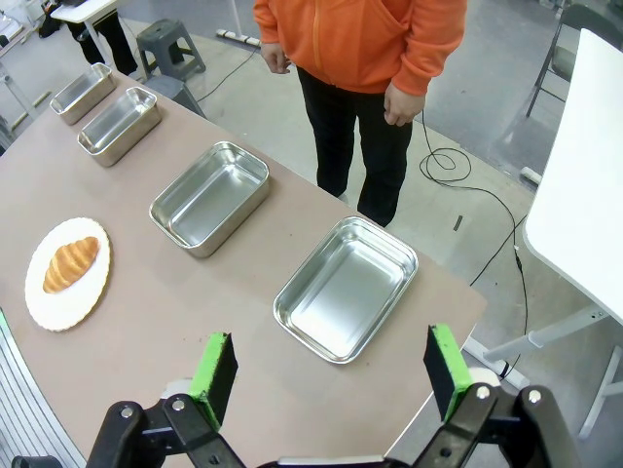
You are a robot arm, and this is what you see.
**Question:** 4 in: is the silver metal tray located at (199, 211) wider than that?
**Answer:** Yes

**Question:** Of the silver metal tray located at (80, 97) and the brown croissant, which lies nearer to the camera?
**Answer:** The brown croissant

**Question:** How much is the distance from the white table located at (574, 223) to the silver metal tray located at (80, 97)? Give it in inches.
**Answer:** Approx. 45 in

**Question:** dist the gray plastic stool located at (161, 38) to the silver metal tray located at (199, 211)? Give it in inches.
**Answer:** Approx. 71 in

